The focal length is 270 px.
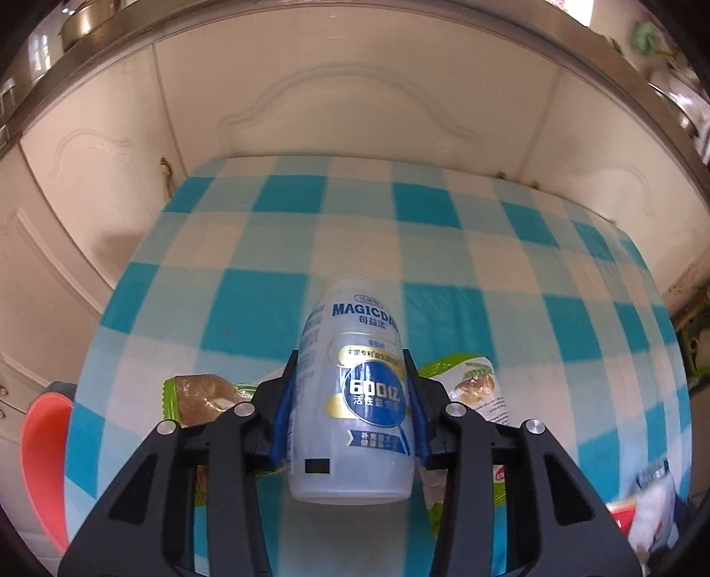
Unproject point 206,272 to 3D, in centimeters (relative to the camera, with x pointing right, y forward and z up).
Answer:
(-9.4, 16.0, 1.2)

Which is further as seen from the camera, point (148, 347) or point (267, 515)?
point (148, 347)

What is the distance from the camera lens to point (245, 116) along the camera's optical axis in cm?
21.8

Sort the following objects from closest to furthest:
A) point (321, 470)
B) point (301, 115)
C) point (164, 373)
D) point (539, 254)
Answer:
1. point (321, 470)
2. point (164, 373)
3. point (539, 254)
4. point (301, 115)

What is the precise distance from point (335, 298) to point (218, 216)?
14.3 centimetres

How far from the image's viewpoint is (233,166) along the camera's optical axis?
0.238 m

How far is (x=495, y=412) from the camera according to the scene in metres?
0.096

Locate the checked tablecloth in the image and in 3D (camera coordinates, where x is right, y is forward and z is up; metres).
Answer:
(444,249), at (0.067, 0.185, 0.029)

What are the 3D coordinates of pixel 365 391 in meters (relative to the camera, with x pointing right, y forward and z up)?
(0.005, 0.082, -0.032)

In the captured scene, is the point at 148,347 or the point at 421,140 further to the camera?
the point at 421,140

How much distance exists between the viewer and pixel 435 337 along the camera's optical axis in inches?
5.68

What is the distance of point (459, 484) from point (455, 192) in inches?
9.34

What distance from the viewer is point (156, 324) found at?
0.444 feet

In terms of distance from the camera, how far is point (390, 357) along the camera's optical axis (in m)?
0.094

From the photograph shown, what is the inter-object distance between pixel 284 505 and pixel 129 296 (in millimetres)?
164

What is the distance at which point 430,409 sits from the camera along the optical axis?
0.080 meters

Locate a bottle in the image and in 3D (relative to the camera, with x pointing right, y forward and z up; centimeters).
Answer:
(355, 400), at (0.2, 7.9, -3.4)

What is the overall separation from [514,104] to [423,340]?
0.245m

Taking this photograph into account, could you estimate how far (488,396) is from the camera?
0.331ft
